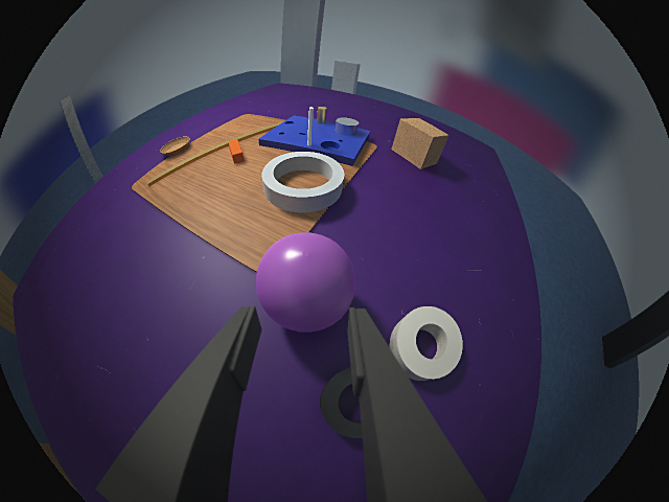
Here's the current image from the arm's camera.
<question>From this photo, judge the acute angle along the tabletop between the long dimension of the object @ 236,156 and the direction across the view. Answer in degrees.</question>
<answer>61 deg</answer>
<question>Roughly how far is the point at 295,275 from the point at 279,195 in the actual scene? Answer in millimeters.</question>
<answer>139mm</answer>
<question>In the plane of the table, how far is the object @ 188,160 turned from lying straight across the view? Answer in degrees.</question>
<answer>46 deg</answer>
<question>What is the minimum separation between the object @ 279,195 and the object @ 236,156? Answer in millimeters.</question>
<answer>66mm</answer>
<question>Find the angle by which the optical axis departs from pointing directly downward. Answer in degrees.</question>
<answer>36 deg</answer>
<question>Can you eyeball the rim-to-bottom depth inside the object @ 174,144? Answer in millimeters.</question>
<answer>11mm</answer>
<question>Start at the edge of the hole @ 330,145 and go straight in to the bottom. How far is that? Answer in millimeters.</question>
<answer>11mm</answer>
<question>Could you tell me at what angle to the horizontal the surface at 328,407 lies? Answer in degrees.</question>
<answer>0 deg</answer>
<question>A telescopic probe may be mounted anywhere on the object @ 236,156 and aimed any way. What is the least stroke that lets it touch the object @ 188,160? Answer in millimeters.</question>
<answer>15mm</answer>
